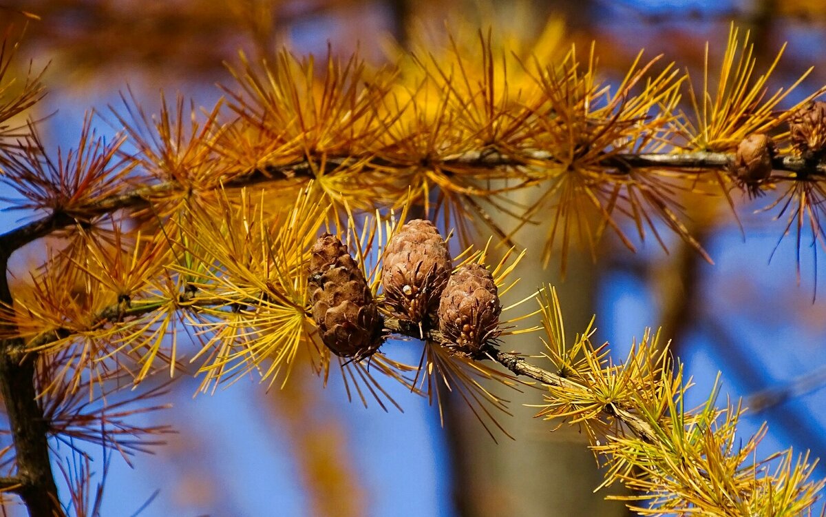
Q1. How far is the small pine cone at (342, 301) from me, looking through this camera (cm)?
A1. It's roughly 28.3 cm from the lens.

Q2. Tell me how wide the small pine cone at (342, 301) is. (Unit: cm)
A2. Around 1.5 cm, I'd say.

